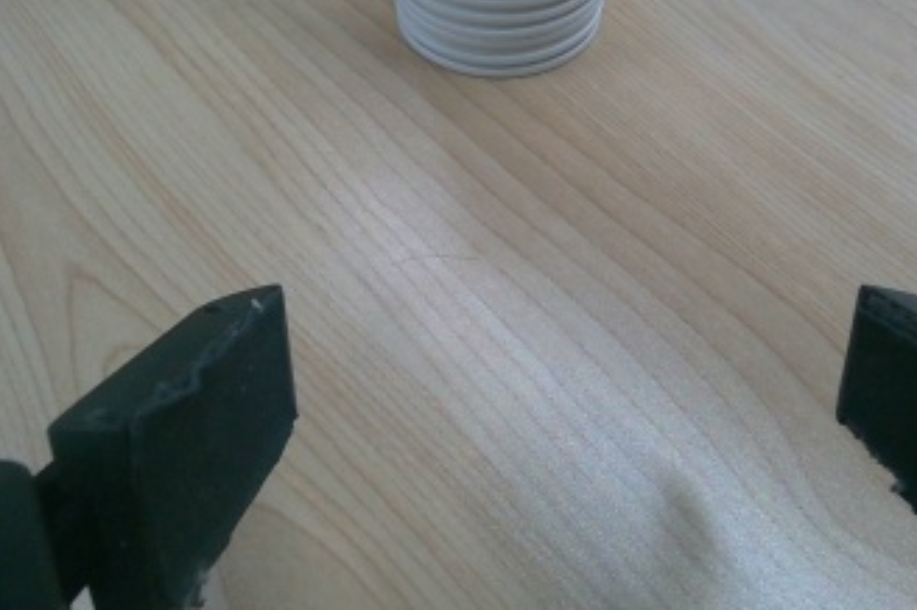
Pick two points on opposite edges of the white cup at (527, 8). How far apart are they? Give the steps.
Actual span ≈ 6.7 cm
Endpoints: (398, 8), (602, 8)
Apparent span = 602 − 398 = 204 px
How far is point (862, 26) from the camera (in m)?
0.220
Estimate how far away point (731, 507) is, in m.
0.133
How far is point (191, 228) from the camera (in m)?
0.168
